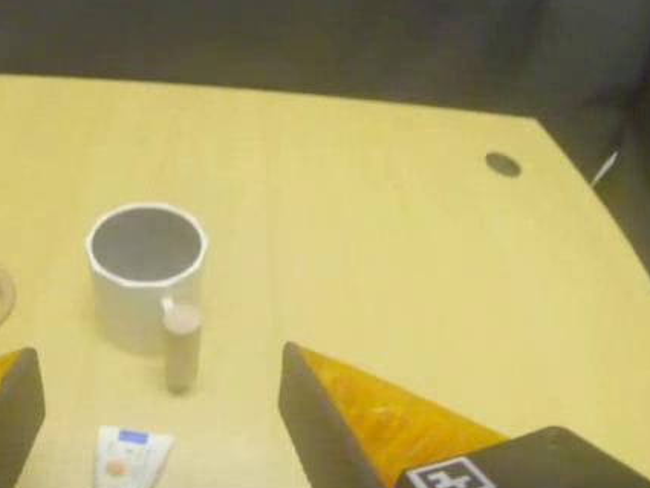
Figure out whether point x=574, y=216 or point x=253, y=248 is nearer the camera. point x=253, y=248
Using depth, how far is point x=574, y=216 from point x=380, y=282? 30.1cm
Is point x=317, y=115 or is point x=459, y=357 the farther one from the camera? point x=317, y=115
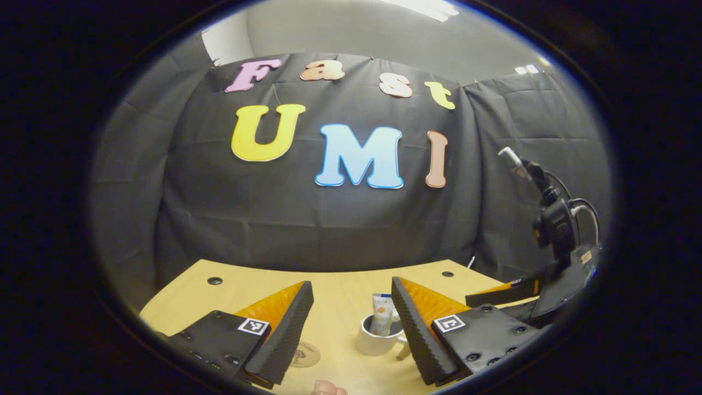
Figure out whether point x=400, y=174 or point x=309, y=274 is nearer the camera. point x=309, y=274
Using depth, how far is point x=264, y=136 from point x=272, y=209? 41.2cm
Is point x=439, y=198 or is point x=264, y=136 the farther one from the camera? point x=439, y=198
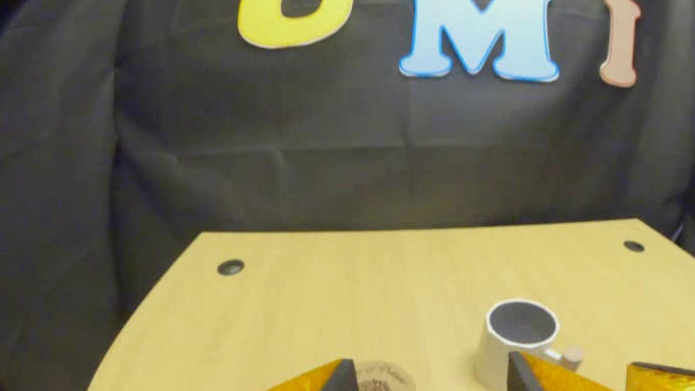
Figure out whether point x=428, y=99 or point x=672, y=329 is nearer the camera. point x=672, y=329
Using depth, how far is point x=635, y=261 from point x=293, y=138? 86.5cm
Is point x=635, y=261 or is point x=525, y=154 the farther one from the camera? point x=525, y=154
